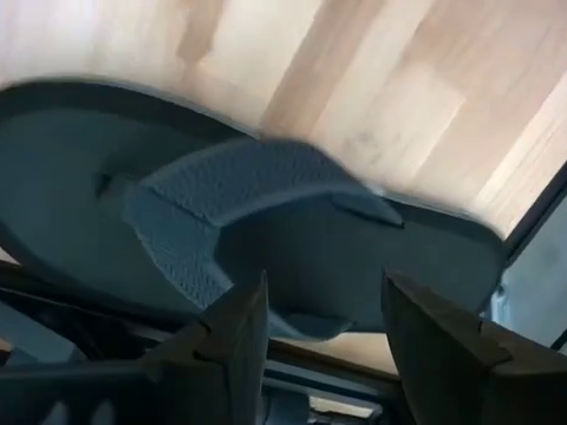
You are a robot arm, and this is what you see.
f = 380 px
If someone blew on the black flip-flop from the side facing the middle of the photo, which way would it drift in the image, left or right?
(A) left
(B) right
A

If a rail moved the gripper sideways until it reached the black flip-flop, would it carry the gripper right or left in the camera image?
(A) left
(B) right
A

